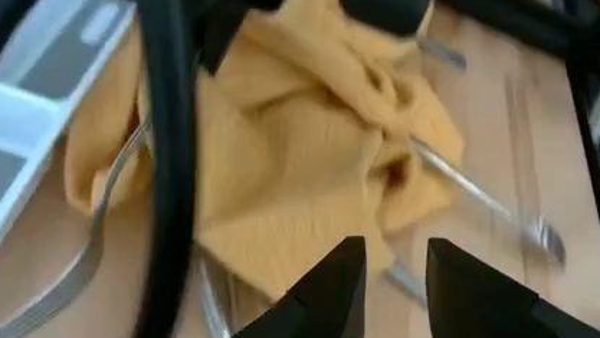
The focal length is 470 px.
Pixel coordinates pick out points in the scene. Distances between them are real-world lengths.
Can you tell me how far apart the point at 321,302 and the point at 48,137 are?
196mm

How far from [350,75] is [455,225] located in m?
0.138

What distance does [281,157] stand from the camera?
26.3 cm

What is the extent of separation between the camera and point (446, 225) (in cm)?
33.6

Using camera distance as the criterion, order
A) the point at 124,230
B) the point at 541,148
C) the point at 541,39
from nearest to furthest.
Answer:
1. the point at 124,230
2. the point at 541,148
3. the point at 541,39

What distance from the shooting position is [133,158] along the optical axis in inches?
9.80

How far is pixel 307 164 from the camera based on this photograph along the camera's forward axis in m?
0.261

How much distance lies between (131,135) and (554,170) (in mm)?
360

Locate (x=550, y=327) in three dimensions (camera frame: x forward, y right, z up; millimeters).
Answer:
(60, 34, -22)

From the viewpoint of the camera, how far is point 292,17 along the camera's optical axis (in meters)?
0.311

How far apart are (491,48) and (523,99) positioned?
0.230ft

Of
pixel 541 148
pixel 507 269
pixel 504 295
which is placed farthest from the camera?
pixel 541 148

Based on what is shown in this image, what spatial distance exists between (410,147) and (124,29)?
0.188 meters

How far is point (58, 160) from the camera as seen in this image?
269mm

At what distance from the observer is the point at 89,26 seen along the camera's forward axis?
32.2cm

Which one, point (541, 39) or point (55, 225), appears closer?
point (55, 225)

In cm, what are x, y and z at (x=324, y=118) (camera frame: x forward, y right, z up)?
(28.1, 1.5, 3.0)

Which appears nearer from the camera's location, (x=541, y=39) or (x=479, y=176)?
(x=479, y=176)

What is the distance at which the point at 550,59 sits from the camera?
1.678ft

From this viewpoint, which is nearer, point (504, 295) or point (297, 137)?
point (504, 295)

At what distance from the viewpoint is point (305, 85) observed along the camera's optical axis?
0.290 metres

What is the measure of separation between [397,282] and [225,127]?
147 millimetres

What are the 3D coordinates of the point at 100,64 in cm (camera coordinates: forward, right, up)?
(25.5, -10.4, 5.5)
